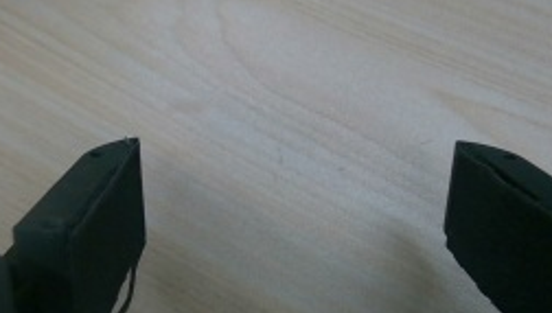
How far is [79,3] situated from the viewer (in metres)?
0.144

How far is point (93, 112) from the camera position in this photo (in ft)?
0.422

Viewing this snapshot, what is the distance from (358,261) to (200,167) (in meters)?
0.046

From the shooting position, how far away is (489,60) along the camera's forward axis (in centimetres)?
13.9

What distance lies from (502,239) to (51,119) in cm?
11.2

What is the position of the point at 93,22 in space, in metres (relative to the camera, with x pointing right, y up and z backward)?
(-0.056, 0.041, -0.141)

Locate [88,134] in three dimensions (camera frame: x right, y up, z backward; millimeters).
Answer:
(-51, 6, -126)

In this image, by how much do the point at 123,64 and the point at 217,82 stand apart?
0.028 meters

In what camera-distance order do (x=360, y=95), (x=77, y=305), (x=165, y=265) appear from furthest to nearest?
(x=360, y=95), (x=165, y=265), (x=77, y=305)

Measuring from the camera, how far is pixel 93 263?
7.0 cm

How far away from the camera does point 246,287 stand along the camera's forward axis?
0.365 ft

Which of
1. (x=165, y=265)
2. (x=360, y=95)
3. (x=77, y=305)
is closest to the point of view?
(x=77, y=305)

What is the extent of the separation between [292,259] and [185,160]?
0.037 m

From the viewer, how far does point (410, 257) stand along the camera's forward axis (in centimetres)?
11.5

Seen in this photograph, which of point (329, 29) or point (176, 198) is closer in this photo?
point (176, 198)

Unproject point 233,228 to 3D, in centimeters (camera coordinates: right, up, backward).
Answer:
(-1.1, -1.8, -11.7)

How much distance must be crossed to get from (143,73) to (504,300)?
0.104m

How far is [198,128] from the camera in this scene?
12.8cm

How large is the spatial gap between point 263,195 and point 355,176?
24 millimetres

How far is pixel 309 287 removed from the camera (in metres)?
0.112

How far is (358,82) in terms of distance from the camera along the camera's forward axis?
135 mm
